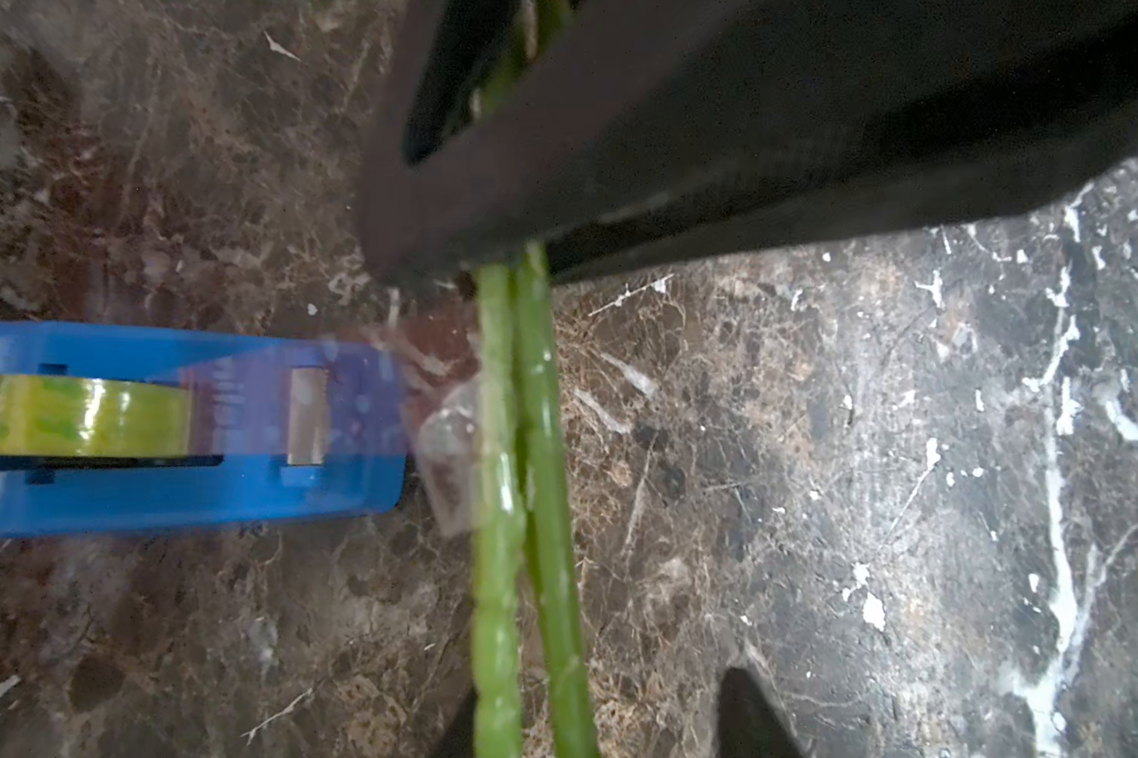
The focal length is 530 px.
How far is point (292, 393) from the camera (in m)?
0.145
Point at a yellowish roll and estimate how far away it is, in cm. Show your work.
Position in the image: (33, 417)
Edge pixels: (75, 458), (77, 378)
Span in pixels = sqrt((77 - 75)^2 + (458 - 378)^2) = 80 px
True span: about 1.8 cm
Distance from the camera = focal length * true span / span in pixels = 530 * 1.8 / 80 = 11.9 cm
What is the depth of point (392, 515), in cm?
18.2
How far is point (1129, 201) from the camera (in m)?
0.205
